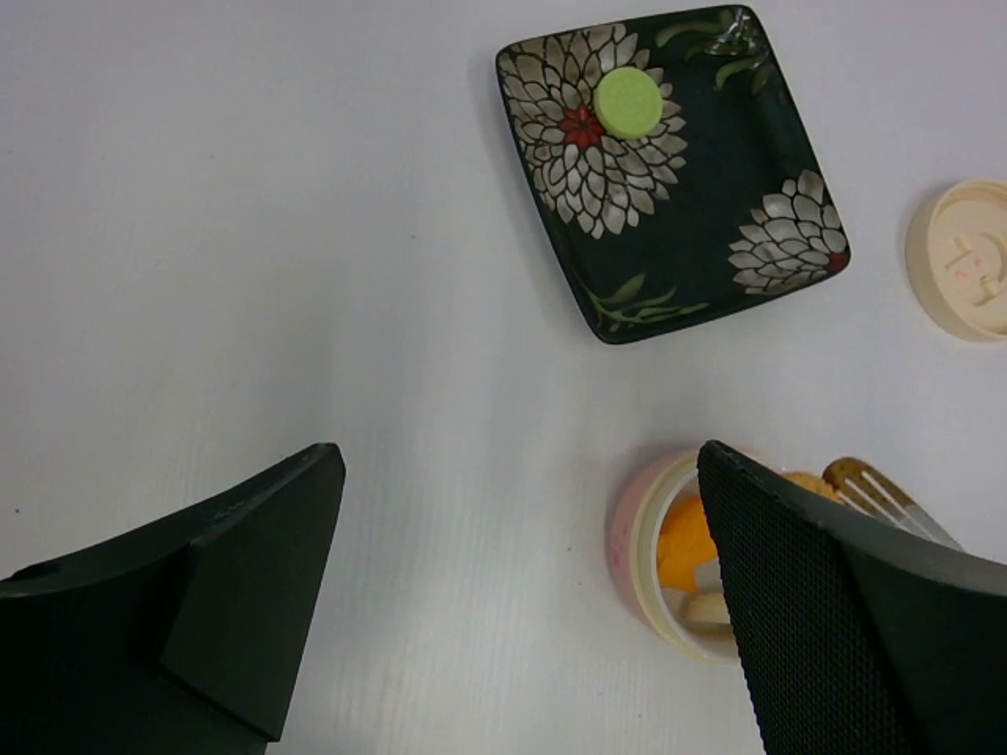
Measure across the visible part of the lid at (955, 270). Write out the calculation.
Real size ≈ 10.8 cm
Endpoints: (955, 184), (955, 335)
Size in pixels = 335 - 184 = 151 px
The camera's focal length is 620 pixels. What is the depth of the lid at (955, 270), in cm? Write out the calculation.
Distance from the camera = focal length × real size / size in pixels = 620 × 10.8 / 151 = 44.3 cm
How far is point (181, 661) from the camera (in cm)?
8.2
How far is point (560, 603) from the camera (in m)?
0.35
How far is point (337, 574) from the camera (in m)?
0.33
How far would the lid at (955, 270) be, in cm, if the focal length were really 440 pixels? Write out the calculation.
Distance from the camera = focal length × real size / size in pixels = 440 × 10.8 / 151 = 31.5 cm
